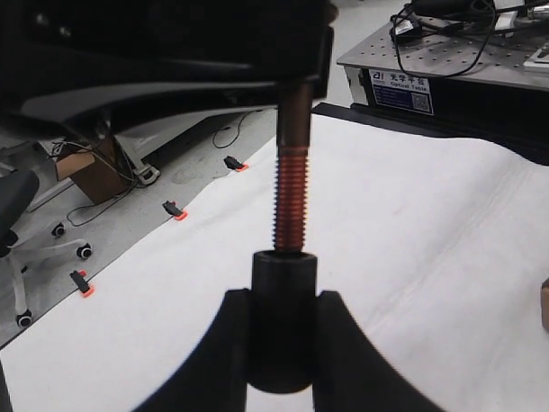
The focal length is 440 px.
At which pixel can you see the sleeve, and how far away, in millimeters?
(283, 346), 107 millimeters

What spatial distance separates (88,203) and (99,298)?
7.037 ft

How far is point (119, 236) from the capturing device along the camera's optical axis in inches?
87.16

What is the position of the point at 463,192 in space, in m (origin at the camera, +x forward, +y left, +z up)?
(0.514, -0.220, 0.015)

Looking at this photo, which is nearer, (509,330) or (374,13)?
(509,330)

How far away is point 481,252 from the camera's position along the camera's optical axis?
448 millimetres

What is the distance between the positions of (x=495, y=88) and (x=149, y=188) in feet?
6.98

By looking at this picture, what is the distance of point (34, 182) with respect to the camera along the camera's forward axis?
199.6 cm

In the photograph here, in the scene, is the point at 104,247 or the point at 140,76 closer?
the point at 140,76

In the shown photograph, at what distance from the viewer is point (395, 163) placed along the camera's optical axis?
602mm

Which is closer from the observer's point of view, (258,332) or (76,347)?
(258,332)

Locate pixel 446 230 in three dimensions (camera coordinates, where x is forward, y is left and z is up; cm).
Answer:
(48.4, -18.8, -2.7)

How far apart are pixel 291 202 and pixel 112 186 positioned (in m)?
2.54

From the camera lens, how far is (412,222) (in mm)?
511

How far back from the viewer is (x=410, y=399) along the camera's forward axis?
0.07m

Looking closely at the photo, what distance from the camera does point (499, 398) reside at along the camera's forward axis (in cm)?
34.7

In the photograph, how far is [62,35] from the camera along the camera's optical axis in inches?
3.48

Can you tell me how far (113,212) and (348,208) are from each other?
208.0 cm
